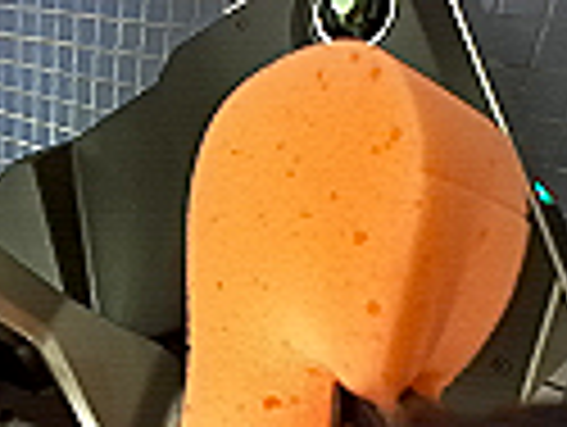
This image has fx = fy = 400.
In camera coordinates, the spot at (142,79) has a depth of 67.7 centimeters.
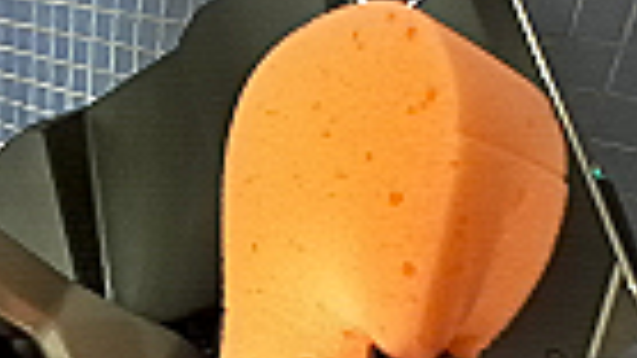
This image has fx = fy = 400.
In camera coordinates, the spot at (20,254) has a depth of 21.1 centimeters.
